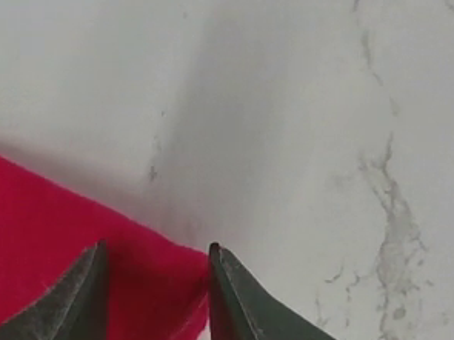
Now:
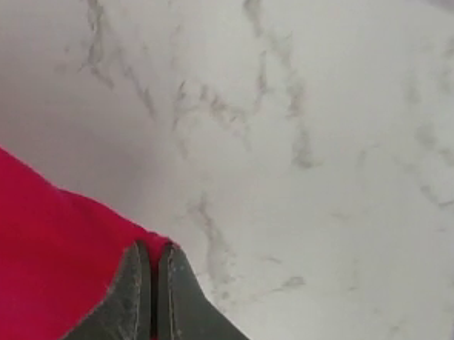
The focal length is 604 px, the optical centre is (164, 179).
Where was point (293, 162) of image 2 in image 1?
out of view
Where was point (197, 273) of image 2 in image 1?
[360, 275]
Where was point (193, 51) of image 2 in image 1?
out of view
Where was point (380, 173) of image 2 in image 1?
out of view
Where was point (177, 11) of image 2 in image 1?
out of view
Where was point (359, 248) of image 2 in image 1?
out of view
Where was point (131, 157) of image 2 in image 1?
[268, 60]
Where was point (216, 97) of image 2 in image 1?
out of view
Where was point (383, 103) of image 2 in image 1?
out of view
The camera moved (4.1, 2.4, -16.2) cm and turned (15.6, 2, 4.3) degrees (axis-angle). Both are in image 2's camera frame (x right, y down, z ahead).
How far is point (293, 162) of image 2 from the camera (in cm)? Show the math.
In image 1: out of view, so can't triangulate
Depth ≈ 35.9 cm
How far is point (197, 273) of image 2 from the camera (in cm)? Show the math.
In image 1: (360, 275)
Lens distortion: small
With the camera's turn undone = (360, 275) rotated by (-15.6, -2, -4.3) degrees = (365, 438)
Parallax in x = 365 − 197 = 168 px
Pixels from centre = 365 − 164 = 201 px
Depth = (focal length × move right − pixels from centre × move ahead) ÷ parallax = (604 × 4.1 − 201 × (-16.2)) ÷ 168 = (2476.4 − (-3256.2)) ÷ 168 = 5732.6 ÷ 168 = 34.1 cm
